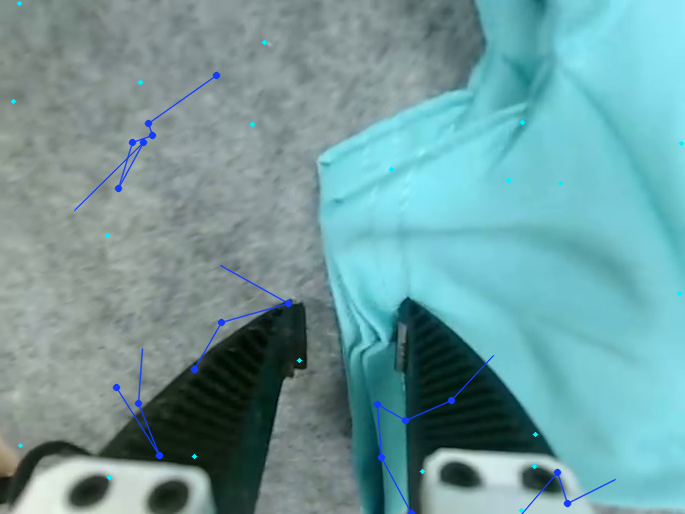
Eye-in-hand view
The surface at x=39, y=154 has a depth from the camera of 0.109 metres.
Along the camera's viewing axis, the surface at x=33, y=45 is 0.098 metres out.
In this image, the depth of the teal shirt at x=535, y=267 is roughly 0.117 metres.
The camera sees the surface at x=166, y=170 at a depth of 0.110 metres.
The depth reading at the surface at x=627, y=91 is 0.095 metres.
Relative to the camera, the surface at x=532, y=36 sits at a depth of 0.093 metres.
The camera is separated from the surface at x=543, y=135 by 0.102 metres.
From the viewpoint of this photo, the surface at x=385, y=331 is 0.124 metres away.
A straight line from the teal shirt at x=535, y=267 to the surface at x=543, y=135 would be 0.032 metres long.
